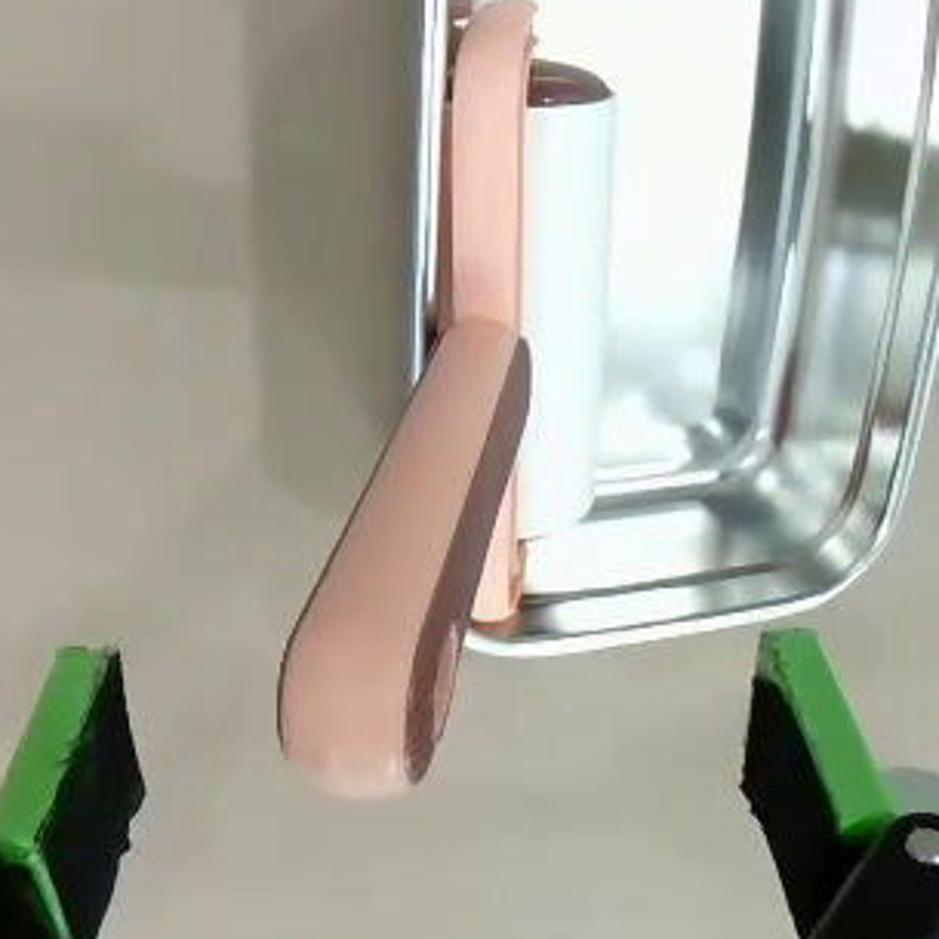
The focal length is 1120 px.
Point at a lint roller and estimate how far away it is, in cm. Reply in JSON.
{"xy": [571, 112], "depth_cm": 21.6}
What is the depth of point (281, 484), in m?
0.288
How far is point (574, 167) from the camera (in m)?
0.221
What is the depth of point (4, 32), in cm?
22.9
